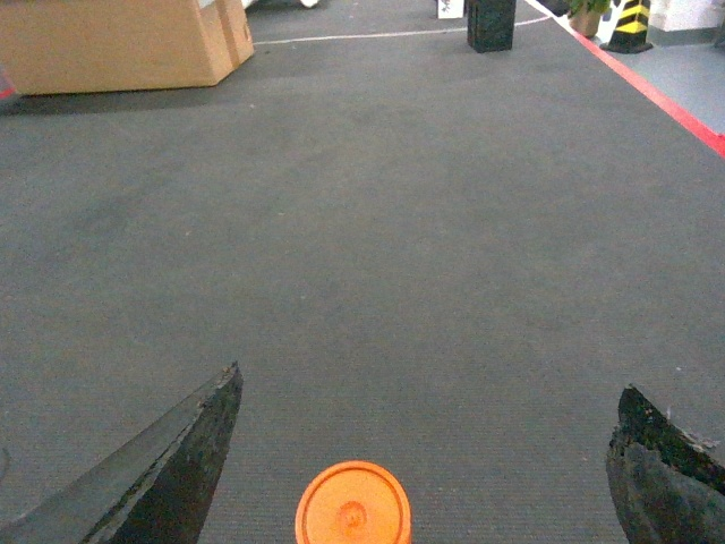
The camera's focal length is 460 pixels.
Say the depth of the spot at <58, 220>. -> about 54.7cm
Say the depth of the orange cap at pixel <352, 510>. -> about 17.6cm
Say the depth of the spot at <187, 520>. -> about 7.9cm
Say the depth of the spot at <559, 511>. -> about 24.5cm
Say the depth of the spot at <75, 449>. -> about 29.7cm
Say the depth of the spot at <287, 264>. -> about 43.9cm
Give me the range from the camera to the spot at <105, 433>. -> about 30.5cm
For this image, determine the depth of the spot at <211, 422>. -> about 8.6cm
